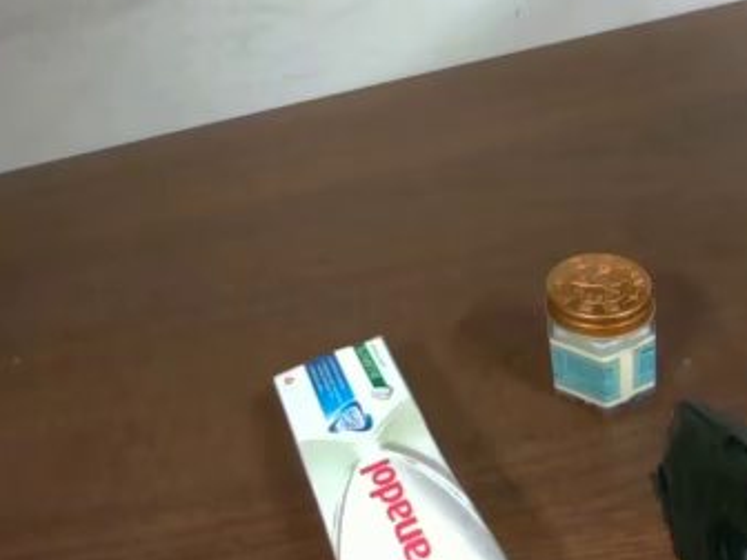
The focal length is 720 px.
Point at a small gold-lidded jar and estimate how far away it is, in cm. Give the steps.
Position in the image: (596, 285)
Edge pixels: (601, 254), (601, 407)
Apparent span = 407 - 254 = 153 px
Physical span ~ 6.1 cm
Distance = focal length * physical span / apparent span = 720 * 6.1 / 153 = 28.7 cm
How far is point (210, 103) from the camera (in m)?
0.641
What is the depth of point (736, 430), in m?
0.083
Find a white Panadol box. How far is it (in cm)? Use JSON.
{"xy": [410, 534], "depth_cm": 23.4}
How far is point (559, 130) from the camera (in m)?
0.492
